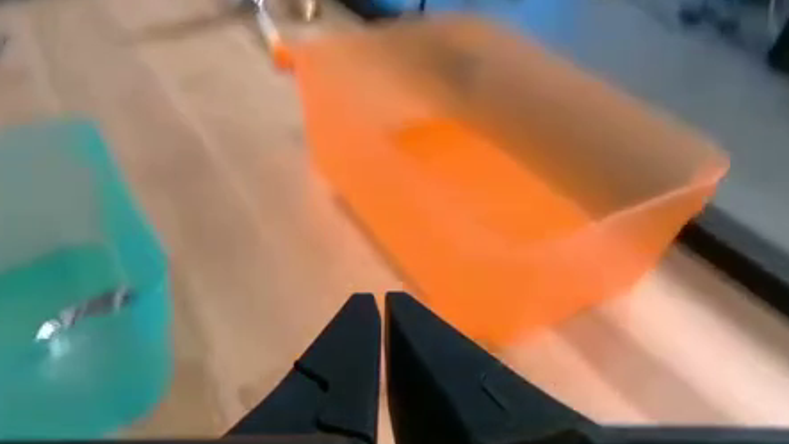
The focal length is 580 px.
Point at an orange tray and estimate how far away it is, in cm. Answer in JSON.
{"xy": [524, 188], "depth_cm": 33.0}
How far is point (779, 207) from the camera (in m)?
1.69
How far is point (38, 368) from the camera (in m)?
0.17
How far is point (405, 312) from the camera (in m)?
0.09
